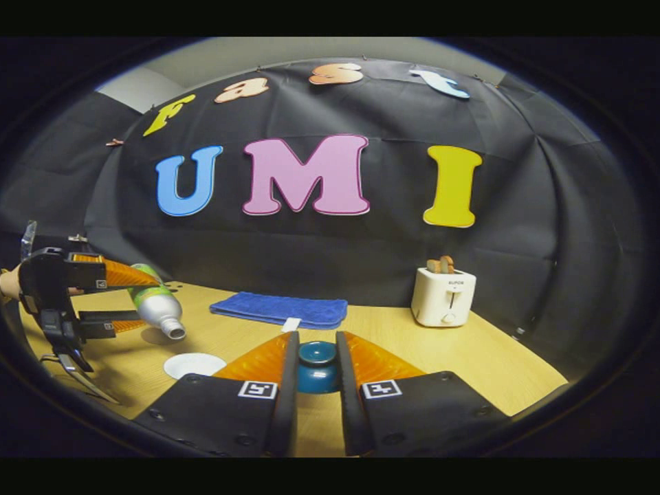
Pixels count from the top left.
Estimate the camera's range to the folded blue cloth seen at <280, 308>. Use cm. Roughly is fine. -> Depth: 49 cm.
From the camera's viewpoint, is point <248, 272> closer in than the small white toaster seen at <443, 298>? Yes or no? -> no
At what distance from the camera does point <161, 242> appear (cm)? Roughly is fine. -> Roughly 62 cm.
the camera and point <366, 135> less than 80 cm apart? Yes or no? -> yes
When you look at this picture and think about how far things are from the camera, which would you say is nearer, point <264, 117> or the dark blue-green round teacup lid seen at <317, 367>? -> The dark blue-green round teacup lid seen at <317, 367>.
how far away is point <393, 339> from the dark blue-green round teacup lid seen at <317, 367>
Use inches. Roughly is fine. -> Best guess: 12 in.
